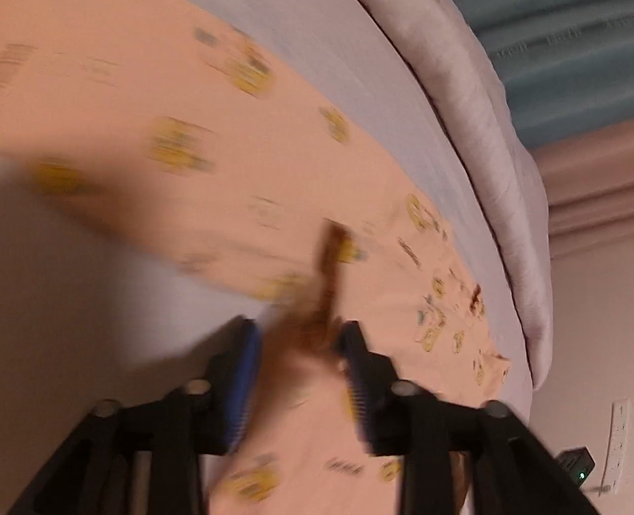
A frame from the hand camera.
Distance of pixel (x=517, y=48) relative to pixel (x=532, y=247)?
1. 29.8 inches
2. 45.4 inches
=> 1
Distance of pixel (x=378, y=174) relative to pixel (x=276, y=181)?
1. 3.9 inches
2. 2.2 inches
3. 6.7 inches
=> 1
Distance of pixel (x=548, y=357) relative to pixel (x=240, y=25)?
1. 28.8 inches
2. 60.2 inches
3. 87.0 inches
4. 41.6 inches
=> 4
